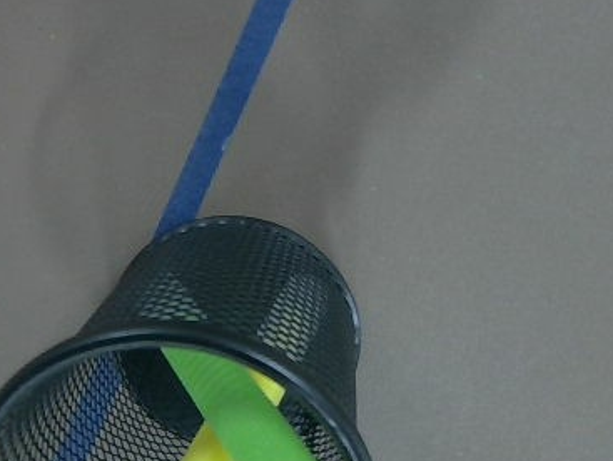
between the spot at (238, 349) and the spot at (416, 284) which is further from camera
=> The spot at (416, 284)
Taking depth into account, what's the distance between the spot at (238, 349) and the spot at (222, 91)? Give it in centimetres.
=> 10.2 cm
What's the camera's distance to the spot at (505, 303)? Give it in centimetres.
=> 24.9 cm
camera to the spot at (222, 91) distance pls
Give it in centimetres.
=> 23.5 cm
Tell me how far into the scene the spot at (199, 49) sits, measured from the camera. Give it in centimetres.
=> 23.1 cm
